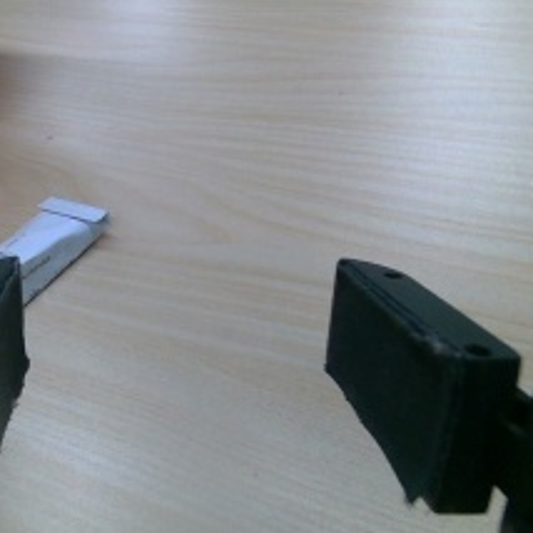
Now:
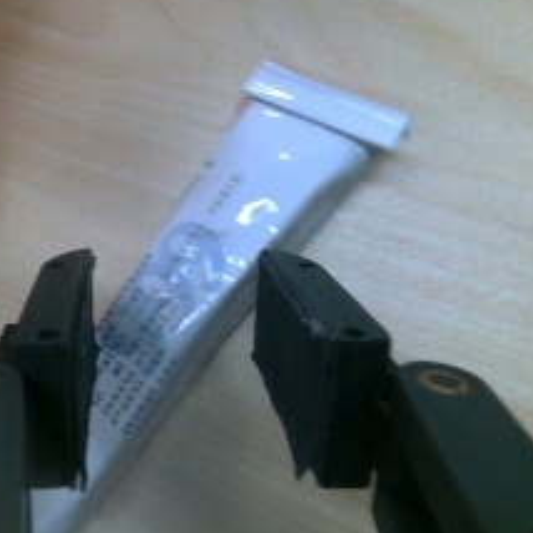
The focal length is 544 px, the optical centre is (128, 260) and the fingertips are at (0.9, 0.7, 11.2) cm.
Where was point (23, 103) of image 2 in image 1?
out of view
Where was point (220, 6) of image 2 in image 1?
[31, 180]
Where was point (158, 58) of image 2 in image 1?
out of view
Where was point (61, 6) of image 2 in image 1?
out of view
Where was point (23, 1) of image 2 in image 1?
out of view
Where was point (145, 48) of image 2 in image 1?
out of view
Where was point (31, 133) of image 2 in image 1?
out of view
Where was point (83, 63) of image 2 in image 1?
out of view
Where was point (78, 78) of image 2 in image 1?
out of view
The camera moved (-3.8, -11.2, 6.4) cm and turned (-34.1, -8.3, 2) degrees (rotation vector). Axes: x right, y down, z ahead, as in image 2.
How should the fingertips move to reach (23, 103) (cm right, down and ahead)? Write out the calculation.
Match in image 1: out of view, so can't triangulate
Depth ≈ 14.1 cm
Right of the camera = (x - centre x) * depth / focal length = (23 - 128) * 14.1 / 544 = -2.7 cm
Down from the camera = (y - centre y) * depth / focal length = (103 - 260) * 14.1 / 544 = -4.1 cm
From the fingertips = (right, down, depth) - fingertips = (-2.7, -4.1, 14.1) - (0.9, 0.7, 11.2) = (-3.6, -4.8, 2.9) cm
Would closing now pinch that exact spot? no
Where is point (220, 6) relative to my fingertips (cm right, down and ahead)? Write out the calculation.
Match in image 1: (31, 180)
Lens distortion: small
Corrected for the turn = (31, 180) rotated by (34.1, 8.3, -2) degrees = (84, -228)
Shift in y = -228 - 6 = -234 px
Pixels from centre = -228 - 260 = -488 px
Depth = (focal length * move down - pixels from centre * move ahead) / shift = (544 * (-11.2) - (-488) * 6.4) / (-234) = (-6092.8 - (-3123.2)) / (-234) = -2969.6 / (-234) = 12.7 cm
Right of the camera = (x - centre x) * depth / focal length = (220 - 128) * 12.7 / 544 = 2.1 cm
Down from the camera = (y - centre y) * depth / focal length = (6 - 260) * 12.7 / 544 = -5.9 cm
From the fingertips = (right, down, depth) - fingertips = (2.1, -5.9, 12.7) - (0.9, 0.7, 11.2) = (1.2, -6.6, 1.5) cm
Would closing now pinch that exact spot? no
